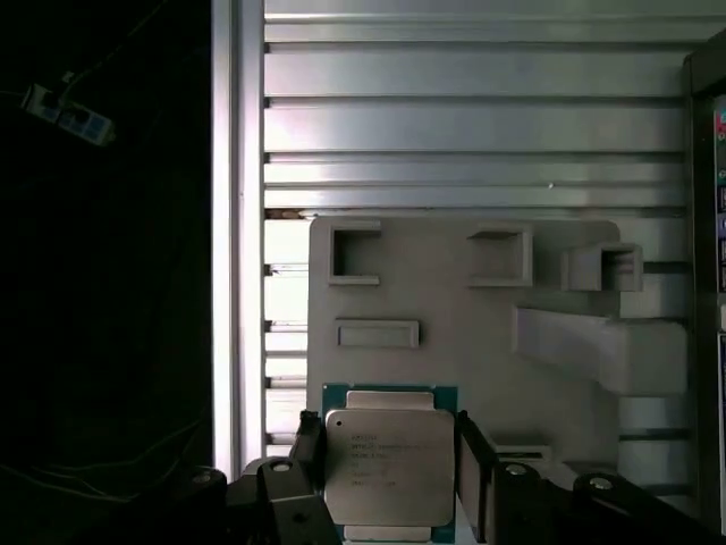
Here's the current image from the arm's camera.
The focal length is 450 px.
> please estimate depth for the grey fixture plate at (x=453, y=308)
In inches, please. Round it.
The distance between the lens and the grey fixture plate at (x=453, y=308) is 12 inches.
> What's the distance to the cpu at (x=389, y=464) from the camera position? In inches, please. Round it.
The scene depth at the cpu at (x=389, y=464) is 6 inches.
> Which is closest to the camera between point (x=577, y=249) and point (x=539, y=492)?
In the depth comparison of point (x=577, y=249) and point (x=539, y=492), the closer one is point (x=539, y=492).
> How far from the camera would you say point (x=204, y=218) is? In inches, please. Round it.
Point (x=204, y=218) lies at roughly 45 inches from the camera.
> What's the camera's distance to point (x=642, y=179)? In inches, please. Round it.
Point (x=642, y=179) appears at a camera distance of 13 inches.
